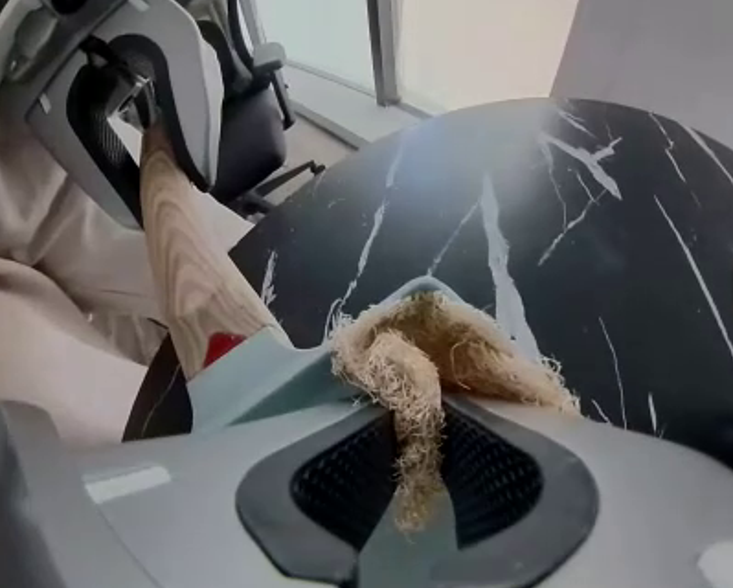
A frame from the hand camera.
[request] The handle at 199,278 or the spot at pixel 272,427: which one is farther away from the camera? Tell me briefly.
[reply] The handle at 199,278 is further.
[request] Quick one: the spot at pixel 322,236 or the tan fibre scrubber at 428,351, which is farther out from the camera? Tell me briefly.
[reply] The spot at pixel 322,236 is further.
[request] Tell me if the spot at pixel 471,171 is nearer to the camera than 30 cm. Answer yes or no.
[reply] Yes
